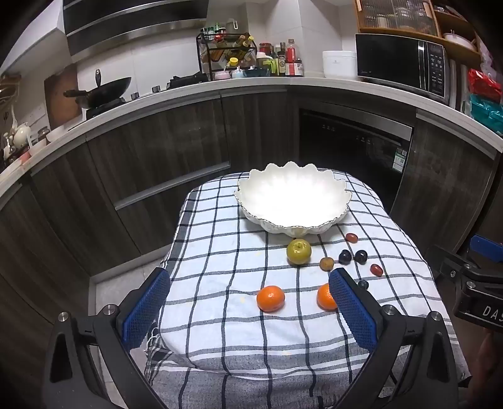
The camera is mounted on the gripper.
Q: Swinging the camera left or right would put the wok closer to the centre of view. Which is it?
A: Left
Q: If I tell someone standing where the camera is to look right of the green apple to find the wok, is that correct advice?
A: No
